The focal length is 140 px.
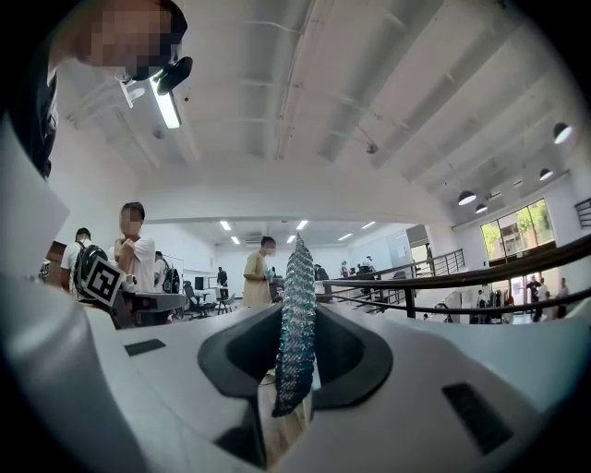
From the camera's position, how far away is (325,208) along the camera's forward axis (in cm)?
283.1

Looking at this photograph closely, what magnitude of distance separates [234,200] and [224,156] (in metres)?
1.156

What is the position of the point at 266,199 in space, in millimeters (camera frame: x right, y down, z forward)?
(-582, -661, 2513)

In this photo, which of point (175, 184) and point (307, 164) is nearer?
point (175, 184)

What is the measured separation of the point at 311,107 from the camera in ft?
6.461

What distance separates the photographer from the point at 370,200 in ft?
10.819

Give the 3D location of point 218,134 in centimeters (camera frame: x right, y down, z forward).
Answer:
(-152.5, -192.9, 212.1)

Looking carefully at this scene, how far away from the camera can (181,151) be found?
1960 millimetres

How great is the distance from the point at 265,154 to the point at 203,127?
4.418 ft

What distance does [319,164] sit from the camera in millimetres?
3135

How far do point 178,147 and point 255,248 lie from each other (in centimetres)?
468.4

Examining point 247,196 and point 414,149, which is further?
point 414,149

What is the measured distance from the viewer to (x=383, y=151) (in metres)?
3.174

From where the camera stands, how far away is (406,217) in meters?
3.619

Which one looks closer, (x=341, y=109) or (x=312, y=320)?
(x=312, y=320)

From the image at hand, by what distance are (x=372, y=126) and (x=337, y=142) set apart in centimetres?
89.7

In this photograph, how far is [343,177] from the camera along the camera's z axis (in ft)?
10.628

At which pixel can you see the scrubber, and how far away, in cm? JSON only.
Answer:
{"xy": [295, 320], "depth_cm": 8.2}
